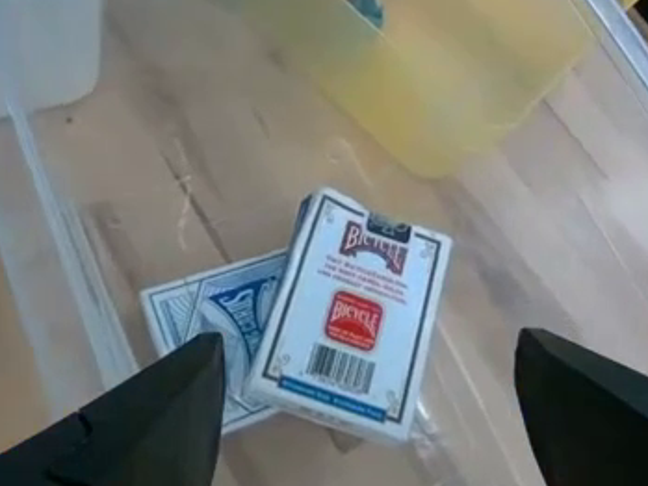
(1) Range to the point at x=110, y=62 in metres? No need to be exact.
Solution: 0.31 m
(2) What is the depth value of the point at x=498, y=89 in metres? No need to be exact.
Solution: 0.37 m
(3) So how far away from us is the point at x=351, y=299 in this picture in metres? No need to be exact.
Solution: 0.25 m
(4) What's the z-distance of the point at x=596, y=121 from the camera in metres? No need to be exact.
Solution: 0.38 m
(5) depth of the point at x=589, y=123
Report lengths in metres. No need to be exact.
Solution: 0.38 m
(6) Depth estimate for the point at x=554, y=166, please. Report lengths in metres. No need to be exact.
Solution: 0.36 m
